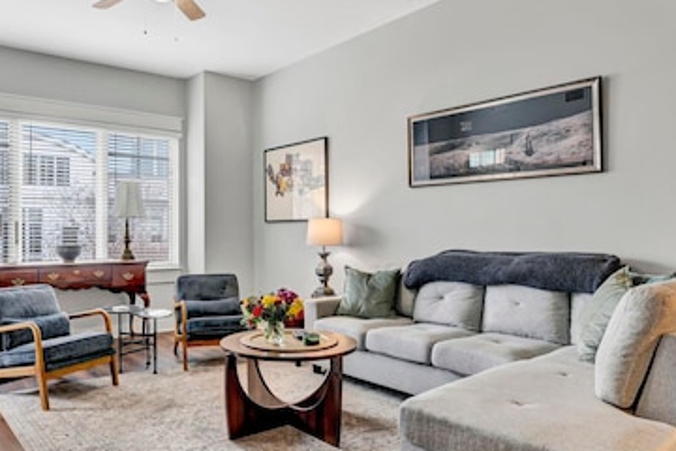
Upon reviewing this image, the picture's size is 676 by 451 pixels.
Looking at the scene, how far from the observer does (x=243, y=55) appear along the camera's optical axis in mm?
5570

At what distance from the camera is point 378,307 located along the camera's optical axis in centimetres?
429

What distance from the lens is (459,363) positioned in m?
3.29

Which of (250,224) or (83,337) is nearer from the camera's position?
(83,337)

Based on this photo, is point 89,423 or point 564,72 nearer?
point 89,423

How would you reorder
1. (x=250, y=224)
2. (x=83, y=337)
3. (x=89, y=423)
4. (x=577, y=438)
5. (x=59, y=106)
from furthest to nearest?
(x=250, y=224), (x=59, y=106), (x=83, y=337), (x=89, y=423), (x=577, y=438)

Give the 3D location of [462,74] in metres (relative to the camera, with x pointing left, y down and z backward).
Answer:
(-0.91, -1.13, -4.39)

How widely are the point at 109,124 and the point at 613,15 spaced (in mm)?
4540

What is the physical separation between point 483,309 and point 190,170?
12.4ft

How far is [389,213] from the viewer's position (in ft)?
16.0

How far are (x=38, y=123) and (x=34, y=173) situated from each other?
20.0 inches

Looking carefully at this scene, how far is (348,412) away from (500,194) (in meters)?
1.92

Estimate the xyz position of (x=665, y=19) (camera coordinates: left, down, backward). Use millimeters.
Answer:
(-1815, -1145, -3463)

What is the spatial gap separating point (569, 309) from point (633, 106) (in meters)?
1.26

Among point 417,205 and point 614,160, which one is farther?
point 417,205

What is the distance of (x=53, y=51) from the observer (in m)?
5.18

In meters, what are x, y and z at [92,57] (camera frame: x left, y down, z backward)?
(2.52, -1.71, -5.38)

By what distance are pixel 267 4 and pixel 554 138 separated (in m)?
2.36

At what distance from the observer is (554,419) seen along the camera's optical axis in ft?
6.43

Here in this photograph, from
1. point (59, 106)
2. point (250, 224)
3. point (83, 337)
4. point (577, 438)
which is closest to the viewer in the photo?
point (577, 438)

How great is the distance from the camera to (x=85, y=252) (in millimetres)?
5452

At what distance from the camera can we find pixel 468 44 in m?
4.36

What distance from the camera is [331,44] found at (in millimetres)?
5392
